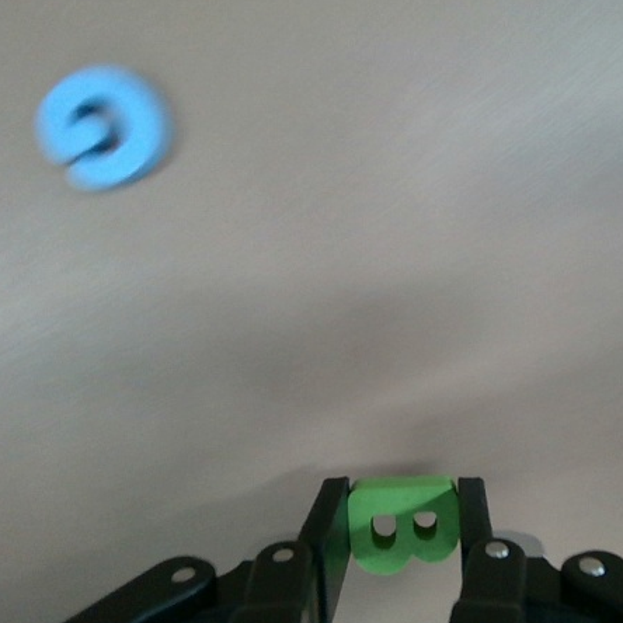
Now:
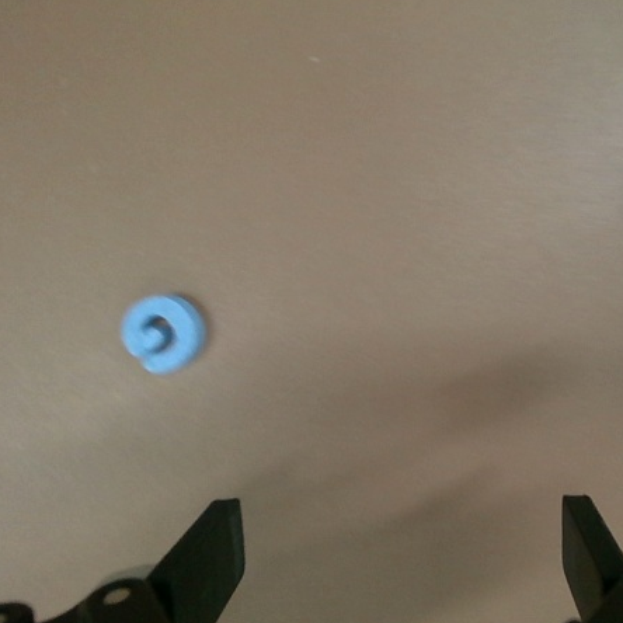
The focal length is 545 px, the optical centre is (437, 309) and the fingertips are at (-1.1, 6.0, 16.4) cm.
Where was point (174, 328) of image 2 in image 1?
[126, 123]
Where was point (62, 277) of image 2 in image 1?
out of view
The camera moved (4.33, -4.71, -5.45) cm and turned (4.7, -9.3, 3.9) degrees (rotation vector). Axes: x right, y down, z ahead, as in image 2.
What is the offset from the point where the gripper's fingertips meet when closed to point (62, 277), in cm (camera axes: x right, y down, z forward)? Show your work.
Same point in image 1: out of view, so can't triangulate
Estimated depth ≈ 23.8 cm
Right of the camera ≈ -16.6 cm
Down from the camera ≈ -1.4 cm
From the fingertips = (right, down, depth) - fingertips = (-16.6, -1.4, 23.8) - (-1.1, 6.0, 16.4) = (-15.5, -7.4, 7.4) cm
Would the fingertips close on that exact spot? no
